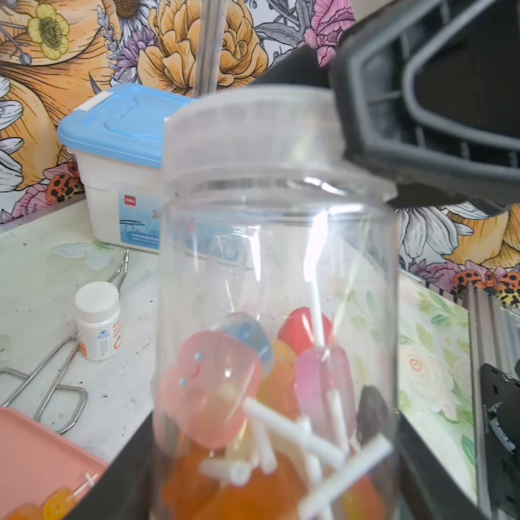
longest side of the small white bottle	8.9 centimetres
